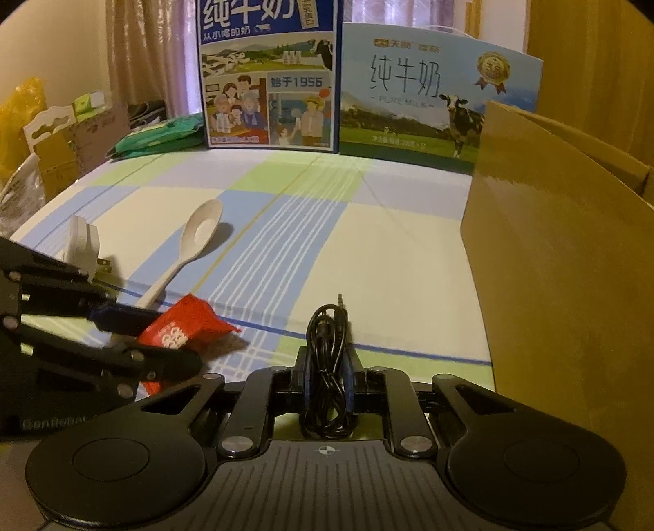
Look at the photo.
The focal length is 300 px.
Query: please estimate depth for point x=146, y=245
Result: 255 mm
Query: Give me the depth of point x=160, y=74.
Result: 1134 mm
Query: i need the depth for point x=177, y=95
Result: 1203 mm
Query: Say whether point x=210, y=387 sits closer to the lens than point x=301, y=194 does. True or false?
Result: true
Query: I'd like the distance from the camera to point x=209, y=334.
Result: 163 mm
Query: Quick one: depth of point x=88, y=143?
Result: 803 mm
